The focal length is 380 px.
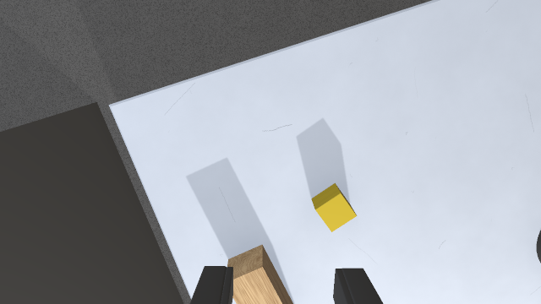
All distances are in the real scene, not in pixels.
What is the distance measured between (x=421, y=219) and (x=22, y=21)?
112.7 centimetres

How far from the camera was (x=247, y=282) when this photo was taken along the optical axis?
36.3 cm

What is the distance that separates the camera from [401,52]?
35.5 cm

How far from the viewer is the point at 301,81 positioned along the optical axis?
1.180 ft

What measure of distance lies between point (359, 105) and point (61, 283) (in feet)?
2.18

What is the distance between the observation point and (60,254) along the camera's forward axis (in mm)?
746

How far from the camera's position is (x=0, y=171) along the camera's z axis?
0.66 metres

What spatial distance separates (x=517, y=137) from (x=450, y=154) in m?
0.07

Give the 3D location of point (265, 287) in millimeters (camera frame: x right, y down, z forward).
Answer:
(-5, 129, 365)

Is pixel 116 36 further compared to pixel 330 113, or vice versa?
pixel 116 36

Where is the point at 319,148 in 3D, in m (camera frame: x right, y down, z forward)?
(0.048, -0.004, 0.376)

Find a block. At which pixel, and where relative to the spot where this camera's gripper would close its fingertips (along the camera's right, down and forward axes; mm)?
(257,279), offset (-18, 70, 213)

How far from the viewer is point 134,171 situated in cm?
115.2

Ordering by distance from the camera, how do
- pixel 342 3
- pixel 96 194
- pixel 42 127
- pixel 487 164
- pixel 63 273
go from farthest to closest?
pixel 342 3
pixel 96 194
pixel 42 127
pixel 63 273
pixel 487 164

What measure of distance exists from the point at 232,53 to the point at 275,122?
75.5 cm

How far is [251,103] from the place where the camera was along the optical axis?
1.192ft

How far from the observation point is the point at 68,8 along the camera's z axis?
3.384 ft

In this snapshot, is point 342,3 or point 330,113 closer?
point 330,113

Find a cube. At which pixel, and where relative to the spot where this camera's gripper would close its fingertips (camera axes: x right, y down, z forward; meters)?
[333,207], offset (0.054, 0.002, 0.213)
